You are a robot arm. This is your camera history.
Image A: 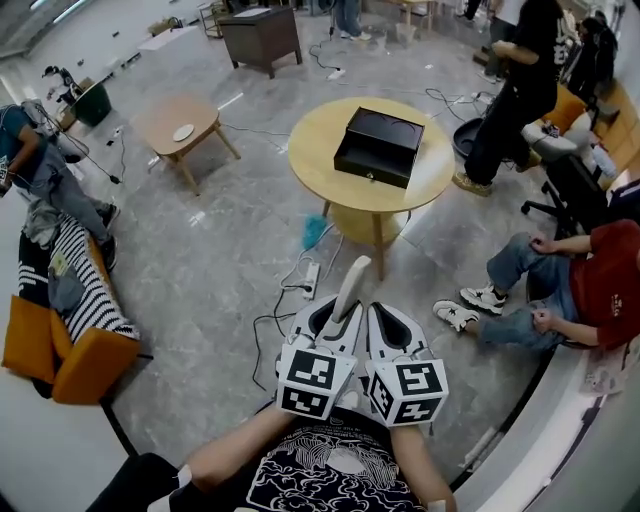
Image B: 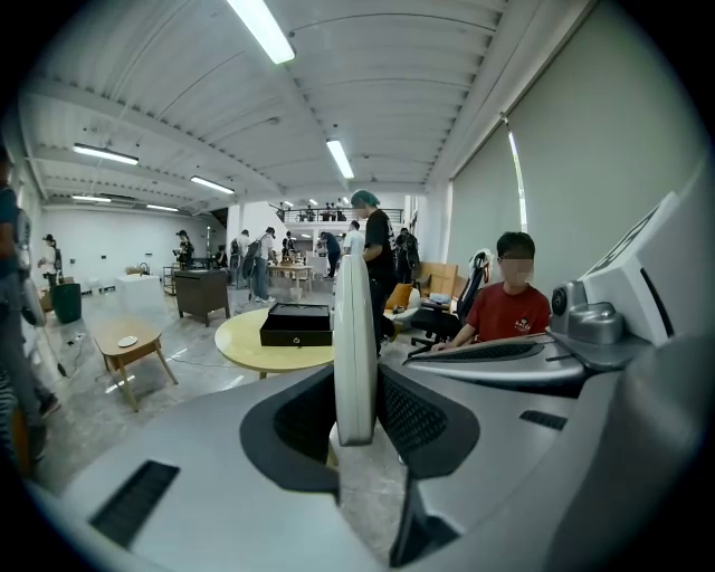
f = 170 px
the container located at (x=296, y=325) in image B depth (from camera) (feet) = 2
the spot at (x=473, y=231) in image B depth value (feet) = 7
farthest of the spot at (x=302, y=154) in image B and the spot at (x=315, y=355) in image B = spot at (x=302, y=154) in image B
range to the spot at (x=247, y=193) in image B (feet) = 14
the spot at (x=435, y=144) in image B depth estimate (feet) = 7
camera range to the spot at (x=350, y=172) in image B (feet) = 10
